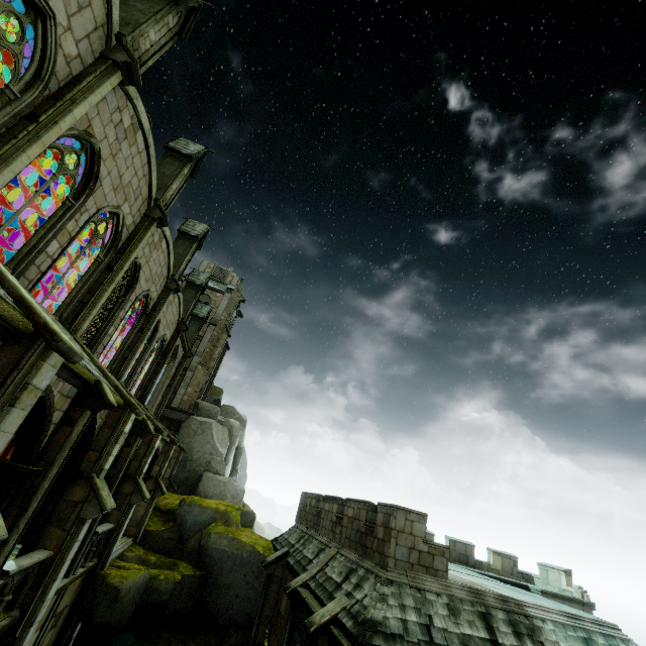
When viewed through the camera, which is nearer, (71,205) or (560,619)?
(71,205)

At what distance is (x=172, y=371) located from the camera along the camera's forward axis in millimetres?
27828

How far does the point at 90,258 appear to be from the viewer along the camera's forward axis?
12062 millimetres

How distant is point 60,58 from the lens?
754 cm

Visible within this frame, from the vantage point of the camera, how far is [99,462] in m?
9.78

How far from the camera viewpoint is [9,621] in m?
7.64

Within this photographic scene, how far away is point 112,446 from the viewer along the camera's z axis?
10109 mm

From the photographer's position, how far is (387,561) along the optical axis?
10.6 metres

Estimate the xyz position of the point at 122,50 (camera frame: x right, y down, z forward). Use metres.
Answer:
(-5.49, -7.45, 8.84)

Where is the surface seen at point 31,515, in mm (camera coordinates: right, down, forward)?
(-6427, 4244, 7129)

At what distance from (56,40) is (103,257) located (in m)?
6.69

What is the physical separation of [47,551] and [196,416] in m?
22.7

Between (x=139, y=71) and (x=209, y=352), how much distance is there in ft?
91.2

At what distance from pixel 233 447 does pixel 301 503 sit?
1318 centimetres

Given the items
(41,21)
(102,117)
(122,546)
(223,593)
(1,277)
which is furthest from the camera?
(223,593)

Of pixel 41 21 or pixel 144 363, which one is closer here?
pixel 41 21

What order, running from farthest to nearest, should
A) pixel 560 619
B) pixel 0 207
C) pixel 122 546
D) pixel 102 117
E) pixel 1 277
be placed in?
1. pixel 0 207
2. pixel 122 546
3. pixel 560 619
4. pixel 102 117
5. pixel 1 277

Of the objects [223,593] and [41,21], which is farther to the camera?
[223,593]

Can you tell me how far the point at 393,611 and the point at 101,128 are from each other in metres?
16.6

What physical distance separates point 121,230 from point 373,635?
1553 centimetres

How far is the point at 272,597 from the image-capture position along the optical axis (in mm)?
16109

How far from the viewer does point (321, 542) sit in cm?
1605

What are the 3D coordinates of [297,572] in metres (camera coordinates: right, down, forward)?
(-1.17, 11.36, 14.69)
